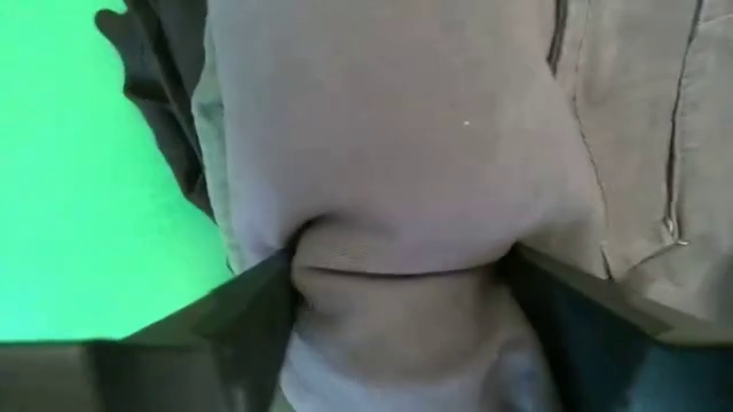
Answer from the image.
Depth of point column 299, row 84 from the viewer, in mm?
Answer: 90 mm
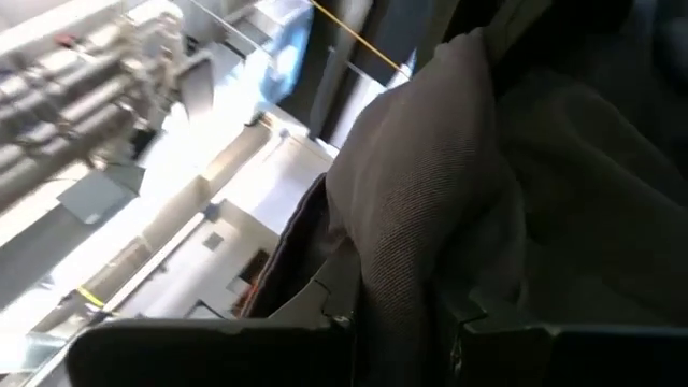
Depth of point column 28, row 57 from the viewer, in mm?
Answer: 1341 mm
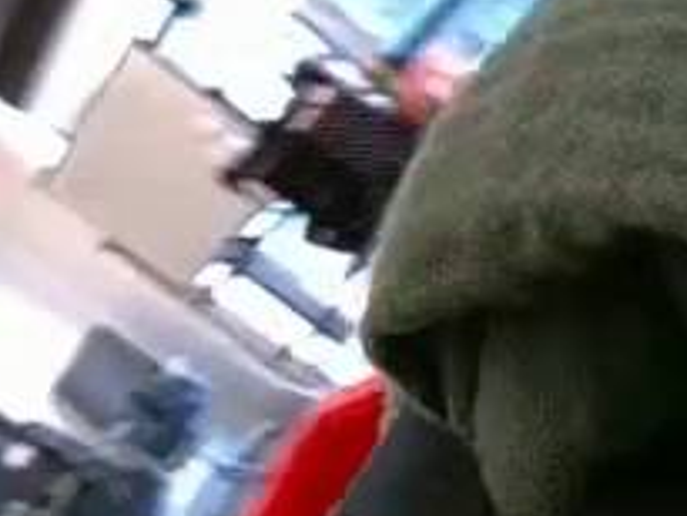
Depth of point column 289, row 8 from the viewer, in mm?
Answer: 3609 mm
